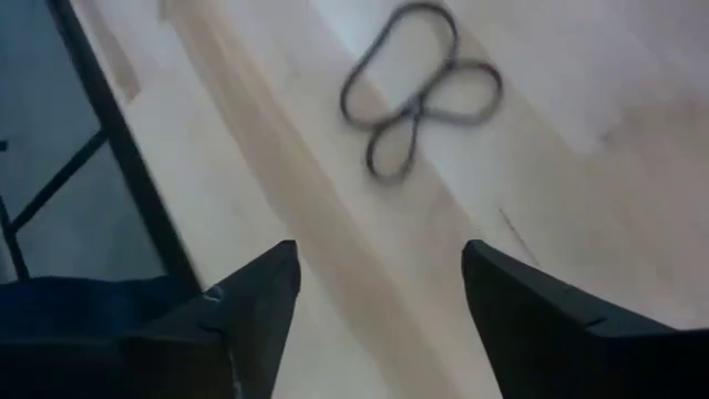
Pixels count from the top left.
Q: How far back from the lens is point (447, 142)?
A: ~15.5cm.
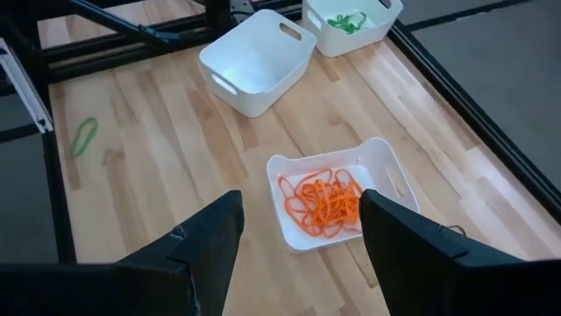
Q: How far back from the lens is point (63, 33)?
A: ~60.1cm.
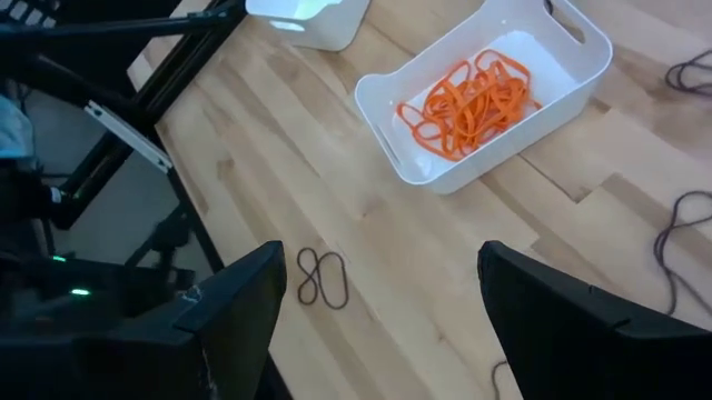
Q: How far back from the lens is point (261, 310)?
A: ~8.5cm.
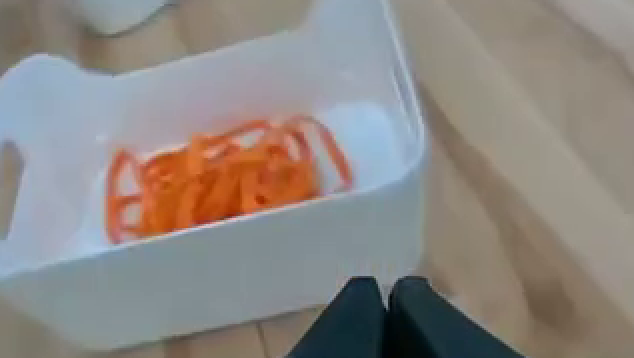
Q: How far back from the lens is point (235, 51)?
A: ~34.0cm.
